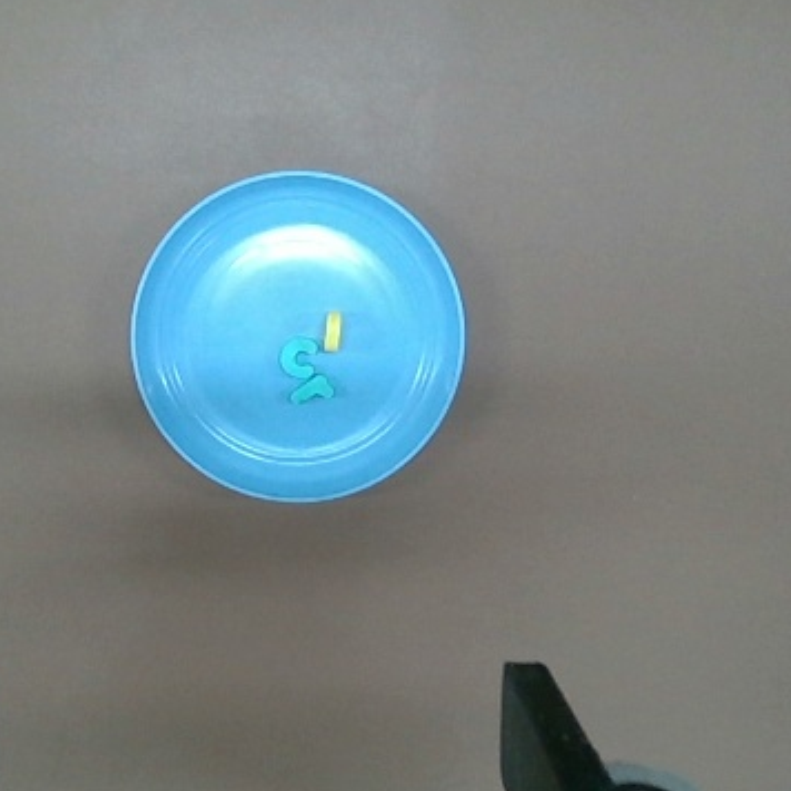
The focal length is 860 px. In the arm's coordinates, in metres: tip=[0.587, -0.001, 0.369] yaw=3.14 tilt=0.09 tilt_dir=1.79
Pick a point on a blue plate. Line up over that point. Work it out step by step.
Blue plate: pixel (301, 318)
Where the gripper would land: (276, 354)
Offset right in the image ≈ 0.016 m
Offset up in the image ≈ 0.021 m
Image right, in the arm's axes = (cos(yaw), sin(yaw)) = (cos(3.14), sin(3.14)) = (-1.000, 0.002)
Image up, in the arm's axes = (-sin(yaw), cos(yaw)) = (-0.002, -1.000)
Move = offset right * image right + offset up * image up = 0.016 * (-1.000, 0.002) + 0.021 * (-0.002, -1.000) = (-0.016, -0.021) m
New position = tip + move = (0.587, -0.001) + (-0.016, -0.021) = (0.571, -0.022) m
Length of the move = sqrt((-0.016)^2 + (-0.021)^2) = 0.026 m
Lined up before the move (within 0.02 m)? 0.026 >= 0.02, so no
